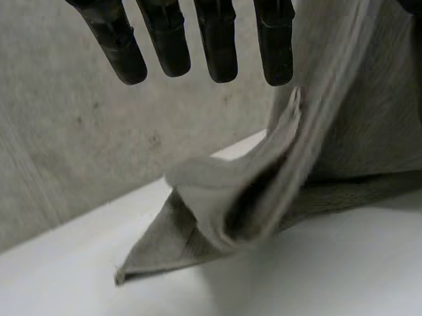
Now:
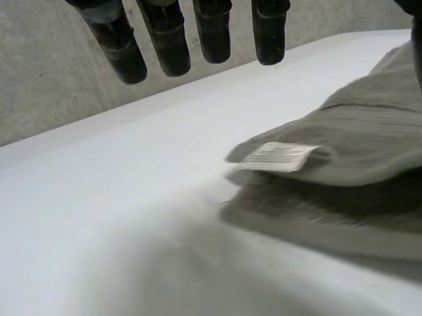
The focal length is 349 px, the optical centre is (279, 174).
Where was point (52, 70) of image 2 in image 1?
out of view
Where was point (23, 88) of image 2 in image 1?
out of view
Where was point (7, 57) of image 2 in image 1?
out of view
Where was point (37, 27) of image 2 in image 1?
out of view
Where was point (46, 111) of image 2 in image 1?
out of view
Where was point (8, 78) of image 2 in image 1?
out of view
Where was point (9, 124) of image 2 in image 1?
out of view
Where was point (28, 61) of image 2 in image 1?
out of view
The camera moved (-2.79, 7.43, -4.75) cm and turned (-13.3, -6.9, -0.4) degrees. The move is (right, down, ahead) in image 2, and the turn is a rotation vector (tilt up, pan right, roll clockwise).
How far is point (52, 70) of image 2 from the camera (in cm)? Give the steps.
In image 1: out of view, so can't triangulate
Depth by eye ≈ 57.0 cm
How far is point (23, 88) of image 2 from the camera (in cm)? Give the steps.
In image 1: out of view, so can't triangulate
Depth by eye ≈ 55.2 cm
